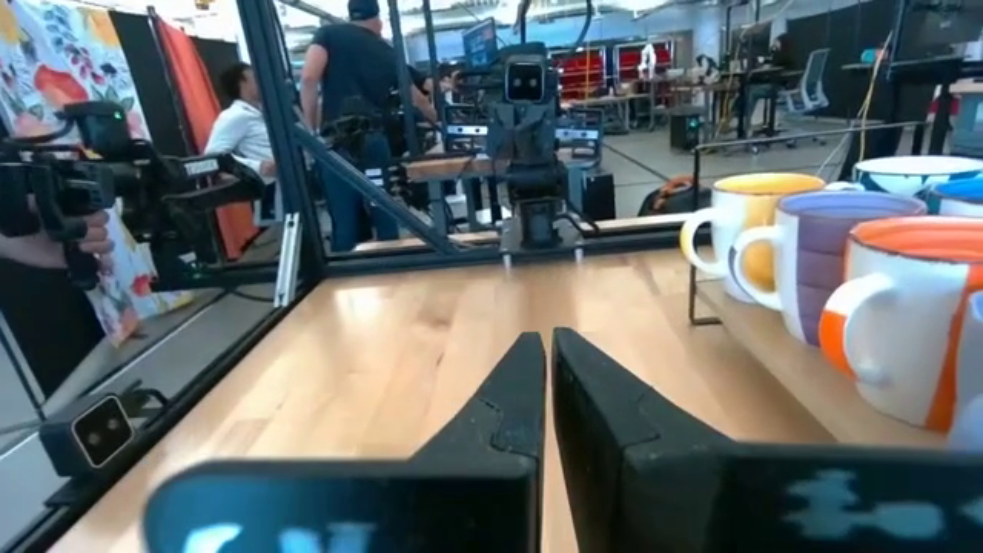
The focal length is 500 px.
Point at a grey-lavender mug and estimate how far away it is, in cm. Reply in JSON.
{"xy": [817, 215], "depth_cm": 33.1}
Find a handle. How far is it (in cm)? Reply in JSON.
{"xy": [840, 340], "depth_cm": 25.6}
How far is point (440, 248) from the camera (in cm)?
78.3
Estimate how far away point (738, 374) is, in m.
0.426
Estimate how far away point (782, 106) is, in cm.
486.2
